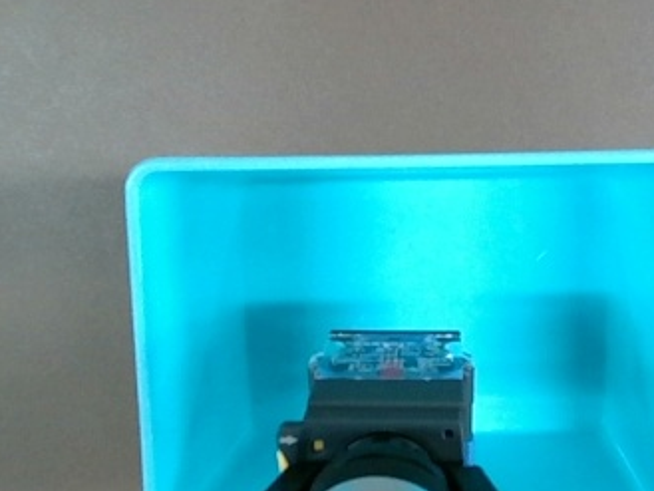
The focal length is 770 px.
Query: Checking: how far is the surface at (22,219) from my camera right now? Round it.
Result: 0.28 m
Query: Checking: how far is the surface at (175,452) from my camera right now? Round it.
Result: 0.23 m
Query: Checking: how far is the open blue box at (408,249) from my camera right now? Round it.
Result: 0.26 m
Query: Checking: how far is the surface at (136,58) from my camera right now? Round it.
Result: 0.27 m
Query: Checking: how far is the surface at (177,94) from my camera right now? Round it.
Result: 0.27 m
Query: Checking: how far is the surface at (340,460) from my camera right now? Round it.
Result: 0.15 m
